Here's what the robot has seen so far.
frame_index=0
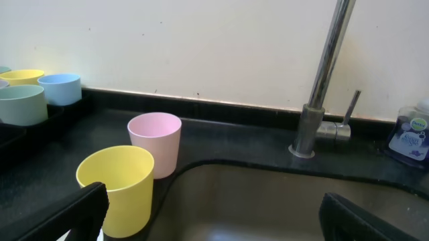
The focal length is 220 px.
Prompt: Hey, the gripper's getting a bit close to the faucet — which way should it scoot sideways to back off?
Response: Left

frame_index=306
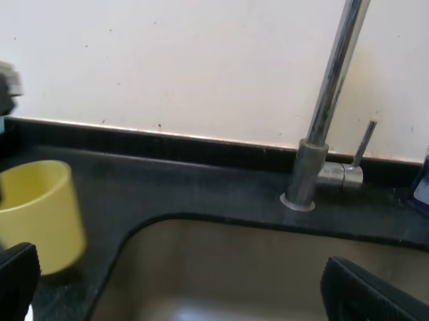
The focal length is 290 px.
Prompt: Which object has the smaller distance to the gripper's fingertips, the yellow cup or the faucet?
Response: The yellow cup

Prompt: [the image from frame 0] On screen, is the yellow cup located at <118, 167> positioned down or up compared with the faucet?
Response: Down

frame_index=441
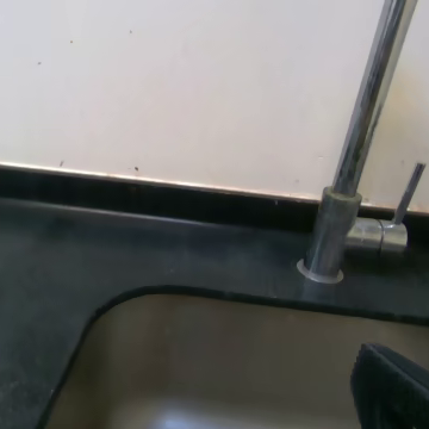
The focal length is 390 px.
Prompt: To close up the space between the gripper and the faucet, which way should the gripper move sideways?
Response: Right

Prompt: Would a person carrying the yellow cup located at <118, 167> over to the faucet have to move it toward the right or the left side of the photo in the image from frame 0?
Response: Right

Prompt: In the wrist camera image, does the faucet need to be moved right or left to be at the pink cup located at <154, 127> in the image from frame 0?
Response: Left

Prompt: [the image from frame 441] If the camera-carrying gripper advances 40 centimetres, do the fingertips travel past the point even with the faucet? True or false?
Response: True

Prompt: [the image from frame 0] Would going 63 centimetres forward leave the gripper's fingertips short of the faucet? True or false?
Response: False

